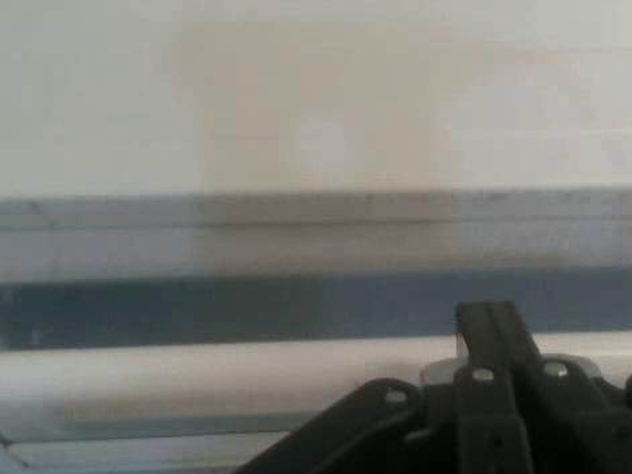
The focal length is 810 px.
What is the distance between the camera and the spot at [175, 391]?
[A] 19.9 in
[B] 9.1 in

[B]

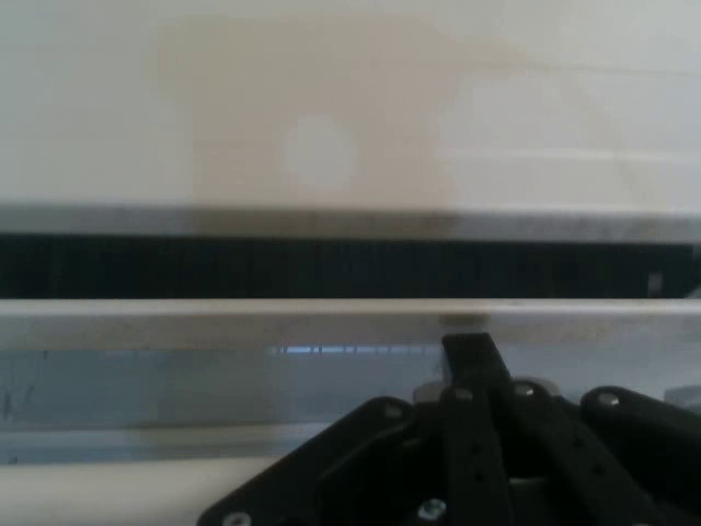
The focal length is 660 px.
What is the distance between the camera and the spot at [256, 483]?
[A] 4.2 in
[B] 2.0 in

[A]

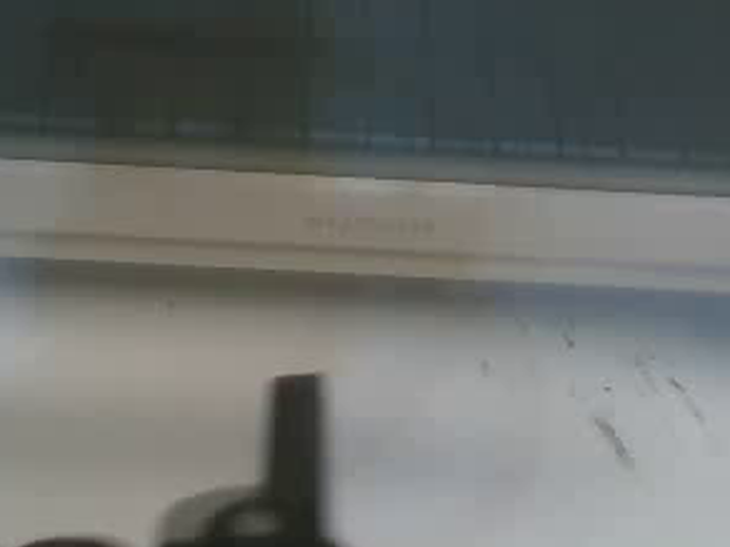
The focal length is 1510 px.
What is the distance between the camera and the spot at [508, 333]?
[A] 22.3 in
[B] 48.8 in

[A]

